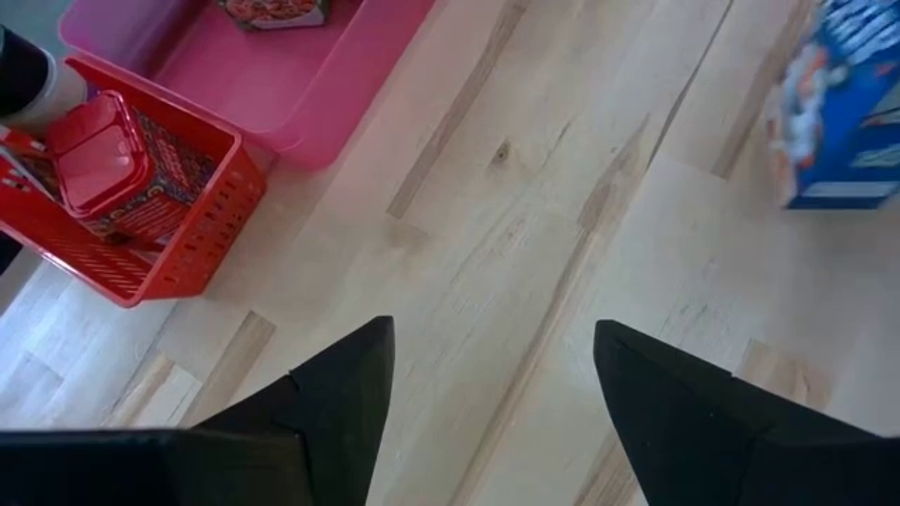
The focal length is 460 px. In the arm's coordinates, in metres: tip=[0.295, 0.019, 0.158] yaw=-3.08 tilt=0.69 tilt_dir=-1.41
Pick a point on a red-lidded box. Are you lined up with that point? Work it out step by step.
Red-lidded box: pixel (132, 173)
Going straight down, the gripper lands at: (497, 381)
Offset right in the image ≈ -0.179 m
Offset up in the image ≈ 0.097 m
Image right, in the arm's axes = (cos(yaw), sin(yaw)) = (cos(-3.08), sin(-3.08)) = (-0.998, -0.062)
Image up, in the arm's axes = (-sin(yaw), cos(yaw)) = (0.062, -0.998)
Move = offset right × image right + offset up × image up = -0.179 × (-0.998, -0.062) + 0.097 × (0.062, -0.998) = (0.185, -0.086) m
Goal = tip + move = (0.295, 0.019) + (0.185, -0.086) = (0.480, -0.067) m
Distance to move = √(0.185² + (-0.086)²) = 0.204 m
Lined up (within 0.02 m)? 0.204 ≥ 0.02, so no
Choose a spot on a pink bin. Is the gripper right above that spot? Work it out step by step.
Pink bin: pixel (288, 82)
Going straight down, the gripper lands at: (497, 381)
Offset right in the image ≈ -0.143 m
Offset up in the image ≈ 0.210 m
Image right, in the arm's axes = (cos(yaw), sin(yaw)) = (cos(-3.08), sin(-3.08)) = (-0.998, -0.062)
Image up, in the arm's axes = (-sin(yaw), cos(yaw)) = (0.062, -0.998)
Move = offset right × image right + offset up × image up = -0.143 × (-0.998, -0.062) + 0.210 × (0.062, -0.998) = (0.156, -0.201) m
Goal = tip + move = (0.295, 0.019) + (0.156, -0.201) = (0.451, -0.182) m
Distance to move = √(0.156² + (-0.201)²) = 0.254 m
Lined up (within 0.02 m)? 0.254 ≥ 0.02, so no
